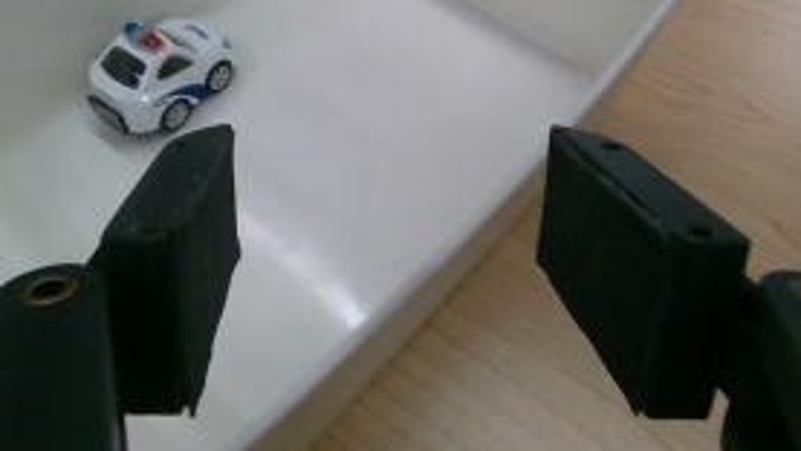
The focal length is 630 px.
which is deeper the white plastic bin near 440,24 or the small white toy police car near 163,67 white plastic bin
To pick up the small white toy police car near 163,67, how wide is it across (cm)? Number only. 4.2
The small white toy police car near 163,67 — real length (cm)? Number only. 6.2
